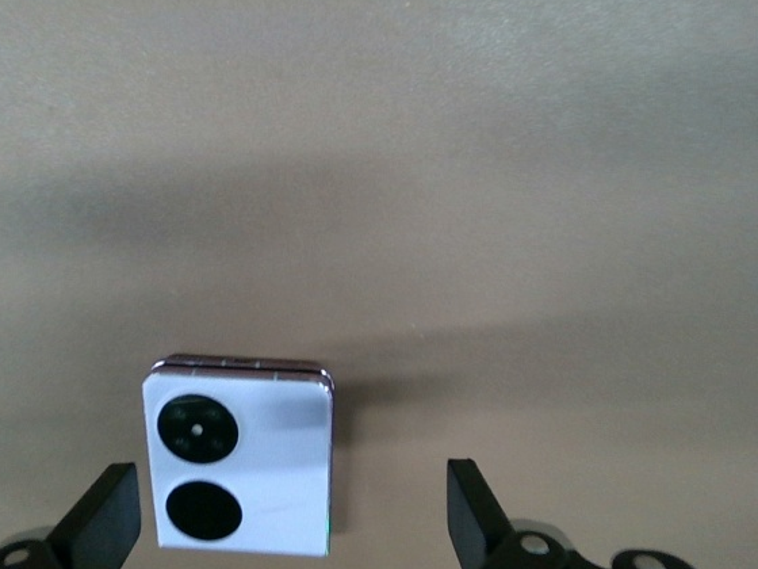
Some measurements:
- What's the minimum gripper opening that fits around the phone at 238,427? Report lengths in mm. Tell me briefly.
- Probably around 70 mm.
- Can you tell how far the phone at 238,427 is from the camera? Report lengths in mm. Tell me briefly.
- Estimated at 199 mm.
